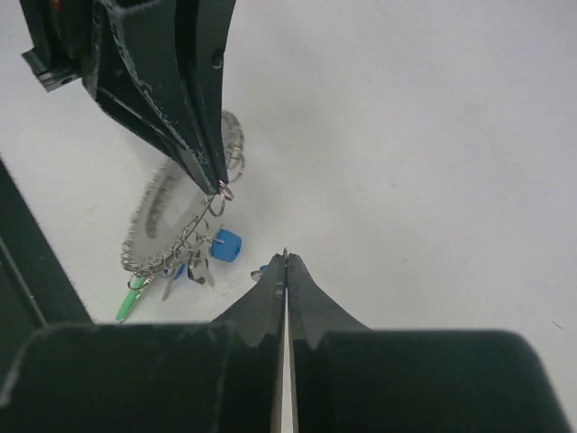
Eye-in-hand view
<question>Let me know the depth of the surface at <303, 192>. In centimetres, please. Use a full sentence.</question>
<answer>In this image, the depth of the surface at <303, 192> is roughly 34.5 cm.</answer>
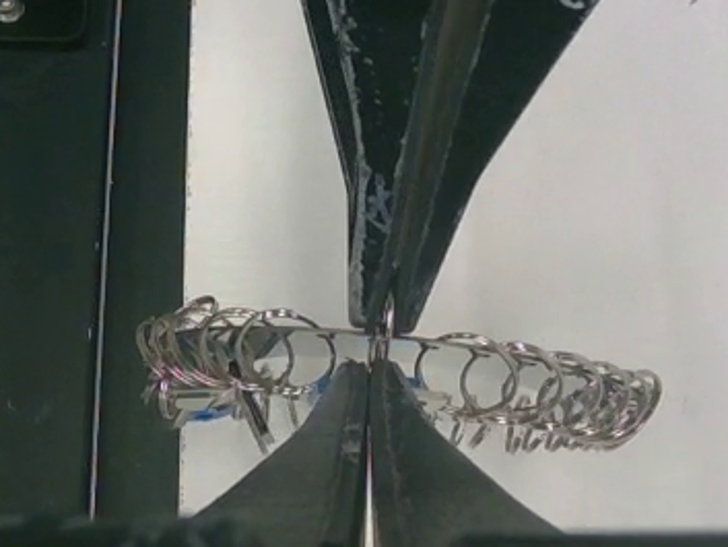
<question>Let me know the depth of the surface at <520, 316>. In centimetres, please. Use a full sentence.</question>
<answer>In this image, the depth of the surface at <520, 316> is roughly 36.8 cm.</answer>
